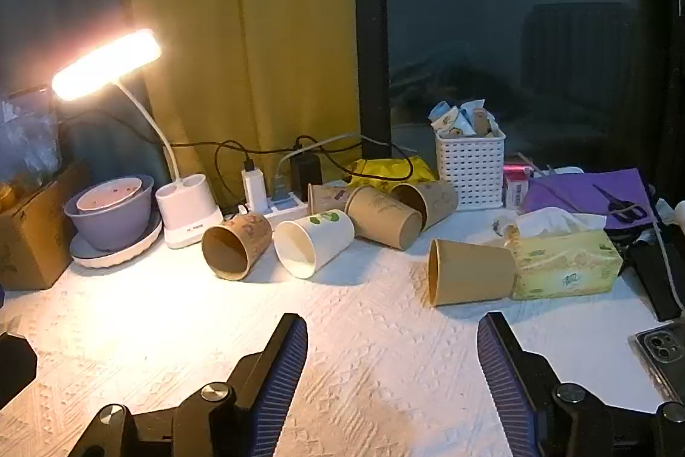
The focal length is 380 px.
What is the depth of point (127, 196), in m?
0.443
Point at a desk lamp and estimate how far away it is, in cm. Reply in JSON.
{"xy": [186, 203], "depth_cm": 51.2}
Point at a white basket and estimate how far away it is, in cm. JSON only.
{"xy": [469, 162], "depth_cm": 53.0}
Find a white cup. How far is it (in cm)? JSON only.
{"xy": [307, 242], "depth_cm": 41.2}
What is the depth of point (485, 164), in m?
0.532
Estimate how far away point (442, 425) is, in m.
0.252
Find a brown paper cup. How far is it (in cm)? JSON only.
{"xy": [463, 272], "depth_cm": 34.7}
